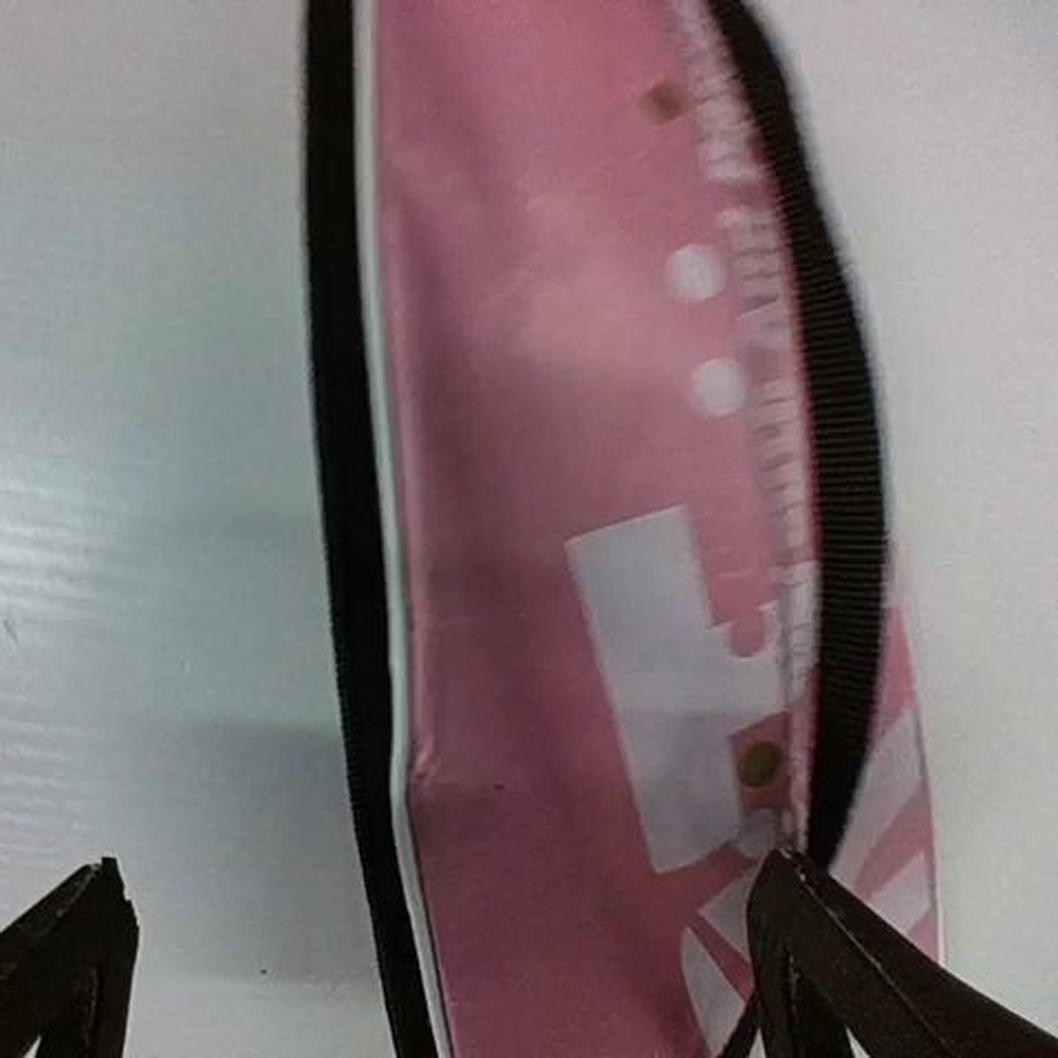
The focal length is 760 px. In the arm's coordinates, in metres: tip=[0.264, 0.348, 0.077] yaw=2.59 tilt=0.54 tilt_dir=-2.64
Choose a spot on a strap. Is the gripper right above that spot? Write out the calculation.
Strap: at (342, 549)
Where the gripper would land: (340, 754)
Error right in the image ≈ 0.002 m
Error up in the image ≈ 0.048 m
Image right, in the arm's axes = (cos(yaw), sin(yaw)) = (cos(2.59), sin(2.59)) = (-0.852, 0.524)
Image up, in the arm's axes = (-sin(yaw), cos(yaw)) = (-0.524, -0.852)
Move = error right · image right + error up · image up = 0.002 · (-0.852, 0.524) + 0.048 · (-0.524, -0.852) = (-0.027, -0.040) m
Target = tip + move = (0.264, 0.348) + (-0.027, -0.040) = (0.237, 0.308) m
Distance to move = √((-0.027)² + (-0.040)²) = 0.048 m
Lined up (within 0.02 m)? 0.048 ≥ 0.02, so no
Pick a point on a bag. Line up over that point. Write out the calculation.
Bag: at (594, 549)
Where the gripper would land: (340, 754)
Error right in the image ≈ 0.061 m
Error up in the image ≈ 0.047 m
Image right, in the arm's axes = (cos(yaw), sin(yaw)) = (cos(2.59), sin(2.59)) = (-0.852, 0.524)
Image up, in the arm's axes = (-sin(yaw), cos(yaw)) = (-0.524, -0.852)
Move = error right · image right + error up · image up = 0.061 · (-0.852, 0.524) + 0.047 · (-0.524, -0.852) = (-0.077, -0.008) m
Target = tip + move = (0.264, 0.348) + (-0.077, -0.008) = (0.187, 0.340) m
Distance to move = √((-0.077)² + (-0.008)²) = 0.077 m
Lined up before moving (within 0.02 m)? 0.077 ≥ 0.02, so no
